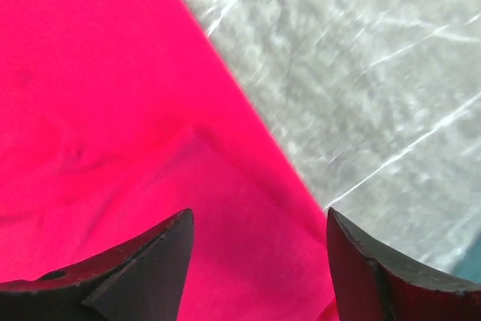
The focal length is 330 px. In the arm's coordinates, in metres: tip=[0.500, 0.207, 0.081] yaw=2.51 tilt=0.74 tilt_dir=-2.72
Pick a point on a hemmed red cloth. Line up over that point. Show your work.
Hemmed red cloth: pixel (128, 127)
Where the gripper would land: (226, 188)
Offset right in the image ≈ -0.051 m
Offset up in the image ≈ 0.039 m
Image right, in the arm's axes = (cos(yaw), sin(yaw)) = (cos(2.51), sin(2.51)) = (-0.807, 0.590)
Image up, in the arm's axes = (-sin(yaw), cos(yaw)) = (-0.590, -0.807)
Move = offset right × image right + offset up × image up = -0.051 × (-0.807, 0.590) + 0.039 × (-0.590, -0.807) = (0.018, -0.062) m
Goal = tip + move = (0.500, 0.207) + (0.018, -0.062) = (0.518, 0.145) m
Distance to move = √(0.018² + (-0.062)²) = 0.065 m
Lined up before moving (within 0.02 m)? 0.065 ≥ 0.02, so no
